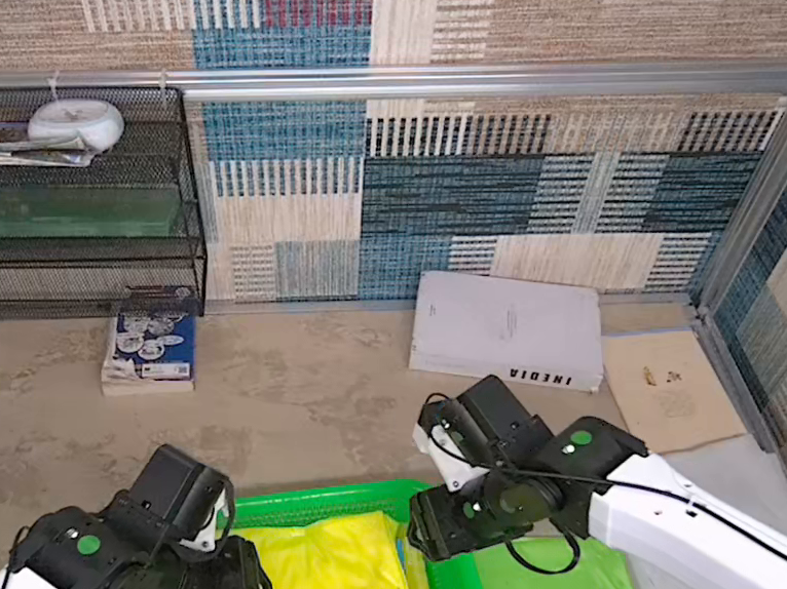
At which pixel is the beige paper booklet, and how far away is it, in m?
(665, 388), 1.113 m
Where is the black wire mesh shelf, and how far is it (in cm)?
(76, 196), 108.5 cm
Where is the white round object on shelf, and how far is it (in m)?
(100, 124), 0.902 m
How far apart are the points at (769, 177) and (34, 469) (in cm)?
107.4
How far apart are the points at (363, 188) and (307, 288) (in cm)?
20.1
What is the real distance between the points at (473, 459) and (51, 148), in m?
0.53
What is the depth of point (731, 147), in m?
1.06
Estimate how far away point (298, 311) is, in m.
1.25
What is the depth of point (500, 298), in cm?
119.3
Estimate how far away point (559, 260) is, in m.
1.22
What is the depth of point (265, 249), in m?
1.19
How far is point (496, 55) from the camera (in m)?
0.96
